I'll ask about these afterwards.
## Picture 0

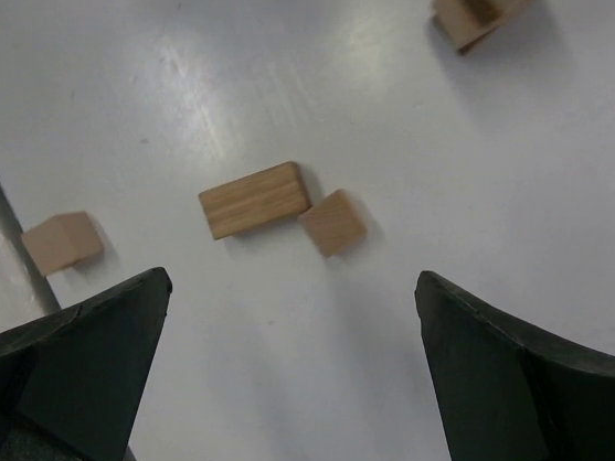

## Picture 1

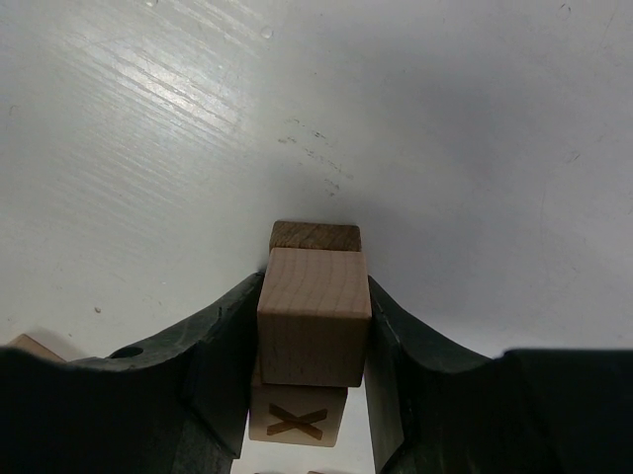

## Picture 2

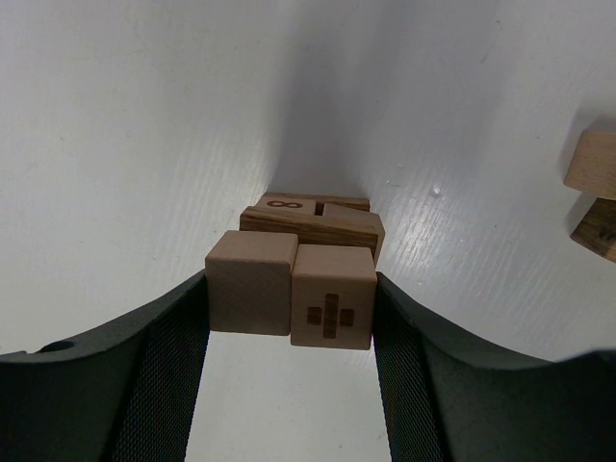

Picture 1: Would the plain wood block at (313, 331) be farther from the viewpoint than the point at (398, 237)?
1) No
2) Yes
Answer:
1) No
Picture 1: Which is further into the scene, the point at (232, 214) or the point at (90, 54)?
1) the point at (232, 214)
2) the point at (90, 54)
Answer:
1) the point at (232, 214)
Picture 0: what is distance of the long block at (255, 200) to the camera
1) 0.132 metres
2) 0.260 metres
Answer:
2) 0.260 metres
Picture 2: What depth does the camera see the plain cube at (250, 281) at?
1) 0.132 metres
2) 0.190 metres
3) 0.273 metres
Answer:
1) 0.132 metres
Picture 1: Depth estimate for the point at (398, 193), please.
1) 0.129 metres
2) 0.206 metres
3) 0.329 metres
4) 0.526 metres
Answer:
1) 0.129 metres
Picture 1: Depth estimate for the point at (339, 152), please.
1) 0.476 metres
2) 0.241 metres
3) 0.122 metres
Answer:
3) 0.122 metres
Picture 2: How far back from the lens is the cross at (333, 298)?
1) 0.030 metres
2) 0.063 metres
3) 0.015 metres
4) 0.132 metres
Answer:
4) 0.132 metres
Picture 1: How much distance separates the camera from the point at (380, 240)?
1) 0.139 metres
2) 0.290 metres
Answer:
1) 0.139 metres
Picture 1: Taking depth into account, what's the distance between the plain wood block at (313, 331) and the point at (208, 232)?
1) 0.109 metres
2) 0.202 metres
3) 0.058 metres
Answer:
3) 0.058 metres
